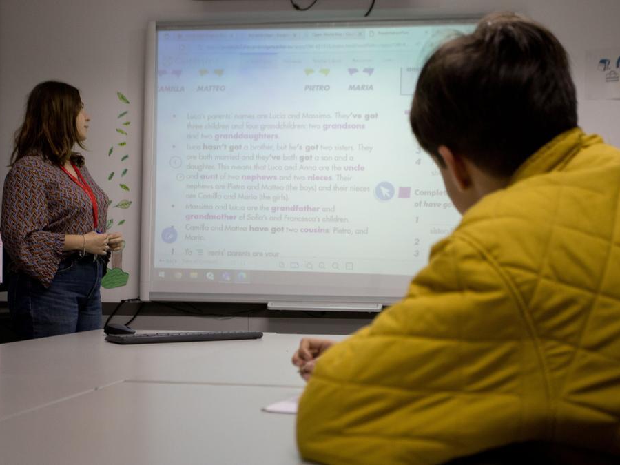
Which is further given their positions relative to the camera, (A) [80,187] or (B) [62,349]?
(A) [80,187]

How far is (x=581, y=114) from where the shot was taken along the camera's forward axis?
3.07 meters

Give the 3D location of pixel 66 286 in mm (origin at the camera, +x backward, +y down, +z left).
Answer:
(-2132, 192, 869)

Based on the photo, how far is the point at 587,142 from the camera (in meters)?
0.73

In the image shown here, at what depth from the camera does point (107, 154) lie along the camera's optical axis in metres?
3.29

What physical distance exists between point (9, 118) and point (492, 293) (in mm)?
3469

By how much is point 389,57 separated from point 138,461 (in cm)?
277

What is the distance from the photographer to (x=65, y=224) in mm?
2221

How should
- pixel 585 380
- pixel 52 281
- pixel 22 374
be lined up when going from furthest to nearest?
1. pixel 52 281
2. pixel 22 374
3. pixel 585 380

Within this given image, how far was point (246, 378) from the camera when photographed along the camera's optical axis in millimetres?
1173

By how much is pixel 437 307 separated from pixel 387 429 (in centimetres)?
13

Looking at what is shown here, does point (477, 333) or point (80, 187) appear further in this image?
point (80, 187)

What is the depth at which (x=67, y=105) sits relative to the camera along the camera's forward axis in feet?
7.42

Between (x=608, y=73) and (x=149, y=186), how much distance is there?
95.9 inches

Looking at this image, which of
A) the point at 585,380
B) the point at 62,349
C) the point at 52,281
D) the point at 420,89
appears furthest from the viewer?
the point at 52,281

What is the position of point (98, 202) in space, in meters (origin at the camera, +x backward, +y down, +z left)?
(-2.38, -0.12, 0.84)

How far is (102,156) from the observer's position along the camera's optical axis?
330cm

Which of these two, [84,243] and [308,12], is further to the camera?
[308,12]

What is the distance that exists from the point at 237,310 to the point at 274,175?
0.75m

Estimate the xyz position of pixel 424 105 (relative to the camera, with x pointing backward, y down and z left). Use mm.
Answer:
(-774, -163, -146)

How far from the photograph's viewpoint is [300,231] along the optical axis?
3.15 metres

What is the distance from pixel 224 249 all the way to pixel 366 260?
752 mm

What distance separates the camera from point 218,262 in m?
3.20
